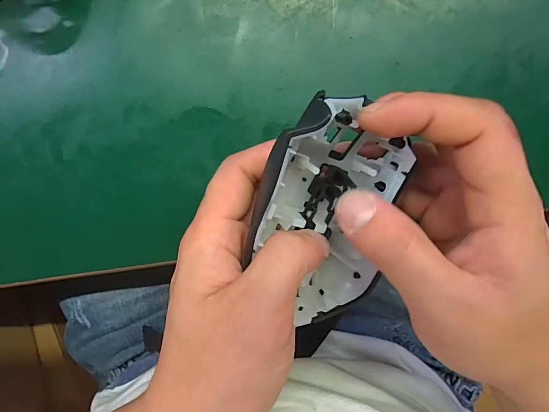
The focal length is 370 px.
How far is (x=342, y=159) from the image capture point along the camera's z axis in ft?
0.653

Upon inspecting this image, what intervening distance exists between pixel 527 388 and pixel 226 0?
26.9 centimetres

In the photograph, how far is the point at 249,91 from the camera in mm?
242

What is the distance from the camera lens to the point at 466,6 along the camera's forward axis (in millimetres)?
239

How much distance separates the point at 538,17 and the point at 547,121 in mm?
67

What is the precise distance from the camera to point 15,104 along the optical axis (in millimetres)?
238

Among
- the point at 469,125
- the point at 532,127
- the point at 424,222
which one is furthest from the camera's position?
the point at 532,127

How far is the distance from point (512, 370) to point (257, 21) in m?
0.233

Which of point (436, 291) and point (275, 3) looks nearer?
point (436, 291)

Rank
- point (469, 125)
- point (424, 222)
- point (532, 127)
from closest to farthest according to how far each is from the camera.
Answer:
point (469, 125), point (424, 222), point (532, 127)

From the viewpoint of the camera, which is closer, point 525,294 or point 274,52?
point 525,294

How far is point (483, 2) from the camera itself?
0.784ft

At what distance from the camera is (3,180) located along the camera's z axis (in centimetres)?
24.3

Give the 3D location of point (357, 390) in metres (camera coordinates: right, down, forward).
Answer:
(0.059, 0.130, 0.265)

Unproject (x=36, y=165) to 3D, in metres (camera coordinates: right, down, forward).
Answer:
(-0.154, -0.026, 0.243)

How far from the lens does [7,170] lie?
0.242 m

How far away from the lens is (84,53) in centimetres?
23.8

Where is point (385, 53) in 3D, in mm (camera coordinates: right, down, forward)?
(72, -99, 243)

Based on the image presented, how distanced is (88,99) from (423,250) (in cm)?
21.8

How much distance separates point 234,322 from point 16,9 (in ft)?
0.776

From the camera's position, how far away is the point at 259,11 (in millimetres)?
236

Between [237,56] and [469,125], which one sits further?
[237,56]

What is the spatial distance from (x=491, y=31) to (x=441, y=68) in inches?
1.56
